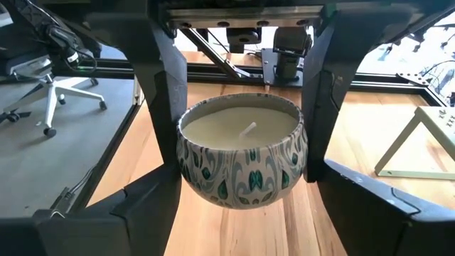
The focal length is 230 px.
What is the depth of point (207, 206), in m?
0.373
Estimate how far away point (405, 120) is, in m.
0.535
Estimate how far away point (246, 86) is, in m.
0.622
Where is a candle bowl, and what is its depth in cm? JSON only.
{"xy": [242, 178], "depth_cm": 8.8}
